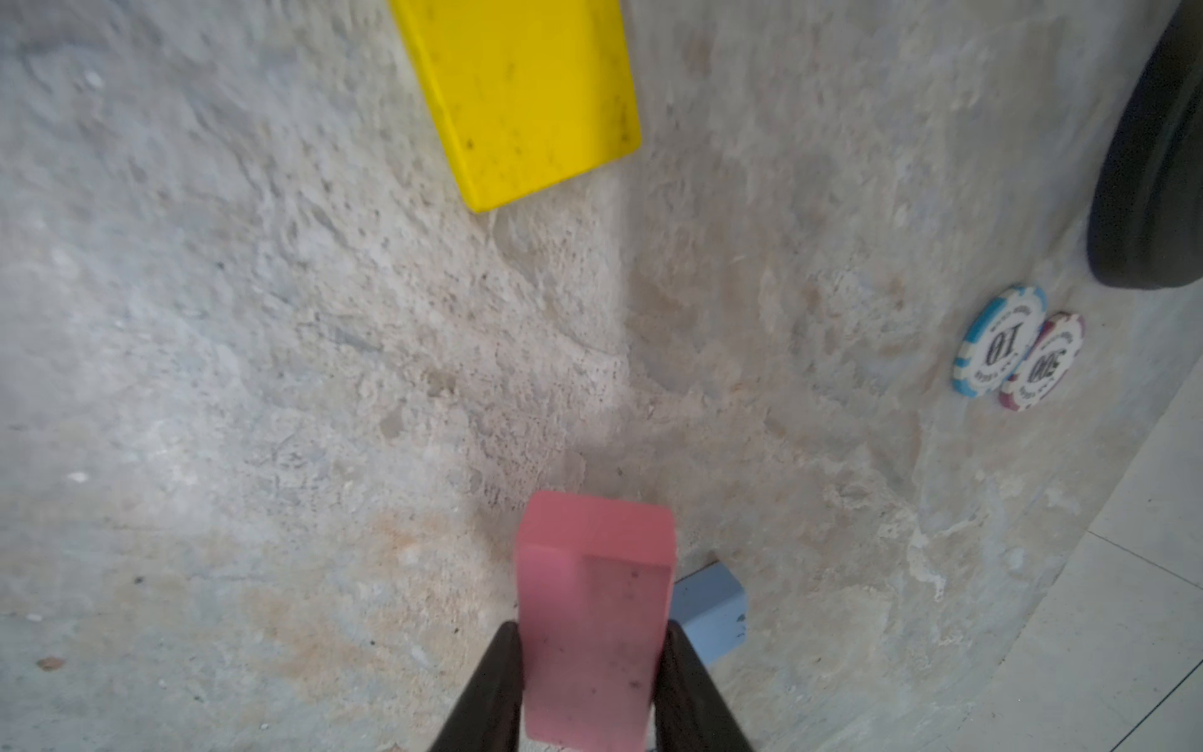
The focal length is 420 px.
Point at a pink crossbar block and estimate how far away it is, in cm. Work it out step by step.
Pixel: (595, 554)
Edge pixels: (519, 615), (664, 634)
Size in pixels = √((664 - 519)² + (634 - 615)²) = 146 px
Real size ≈ 2.7 cm
Distance = focal length · real size / size in pixels = 420 · 2.7 / 146 = 7.8 cm
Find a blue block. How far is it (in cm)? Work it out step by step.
Pixel: (708, 609)
Edge pixels: (687, 576), (738, 645)
Size in pixels = √((738 - 687)² + (645 - 576)²) = 86 px
Real size ≈ 3.1 cm
Distance = focal length · real size / size in pixels = 420 · 3.1 / 86 = 15.1 cm
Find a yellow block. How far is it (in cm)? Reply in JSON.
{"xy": [524, 69], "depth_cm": 6.2}
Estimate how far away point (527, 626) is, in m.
0.08
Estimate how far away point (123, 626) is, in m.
0.09
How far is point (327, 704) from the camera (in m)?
0.12
